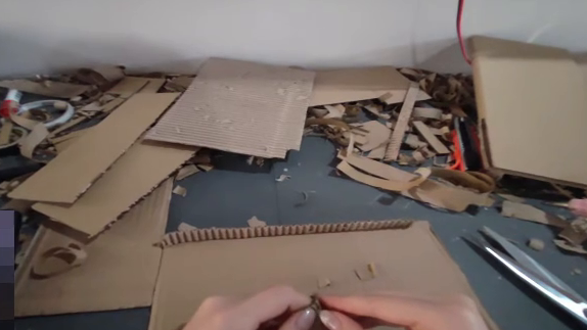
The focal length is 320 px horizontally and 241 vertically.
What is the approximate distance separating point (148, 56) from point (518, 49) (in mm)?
596

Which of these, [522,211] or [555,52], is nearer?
[522,211]

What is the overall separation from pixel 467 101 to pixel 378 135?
17.8cm

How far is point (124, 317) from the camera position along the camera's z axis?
0.246m

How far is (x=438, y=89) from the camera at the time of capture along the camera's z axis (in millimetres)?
553

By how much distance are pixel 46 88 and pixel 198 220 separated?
402 mm

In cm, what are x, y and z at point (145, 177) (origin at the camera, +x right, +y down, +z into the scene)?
(-15.4, 1.7, 32.4)

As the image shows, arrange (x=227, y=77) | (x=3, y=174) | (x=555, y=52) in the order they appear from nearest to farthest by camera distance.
1. (x=3, y=174)
2. (x=227, y=77)
3. (x=555, y=52)

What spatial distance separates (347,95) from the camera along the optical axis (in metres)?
0.495

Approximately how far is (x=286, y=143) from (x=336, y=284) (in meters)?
0.200

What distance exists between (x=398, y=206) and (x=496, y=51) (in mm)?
382

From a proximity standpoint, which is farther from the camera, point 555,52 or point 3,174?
point 555,52

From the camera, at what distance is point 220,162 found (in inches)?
15.18

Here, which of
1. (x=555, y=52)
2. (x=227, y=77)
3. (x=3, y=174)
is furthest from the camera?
(x=555, y=52)

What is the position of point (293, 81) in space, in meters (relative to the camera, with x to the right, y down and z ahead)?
(-0.001, -0.171, 0.490)

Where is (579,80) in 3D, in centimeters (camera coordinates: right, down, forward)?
(40.1, -16.0, 48.2)

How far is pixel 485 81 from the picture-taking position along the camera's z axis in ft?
1.488

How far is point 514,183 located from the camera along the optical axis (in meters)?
0.399

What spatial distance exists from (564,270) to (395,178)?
17.3 centimetres

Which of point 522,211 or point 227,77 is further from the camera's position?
point 227,77

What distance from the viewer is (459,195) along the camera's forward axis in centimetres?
34.6

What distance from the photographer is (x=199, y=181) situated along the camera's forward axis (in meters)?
0.361

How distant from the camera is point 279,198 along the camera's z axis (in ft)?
1.147
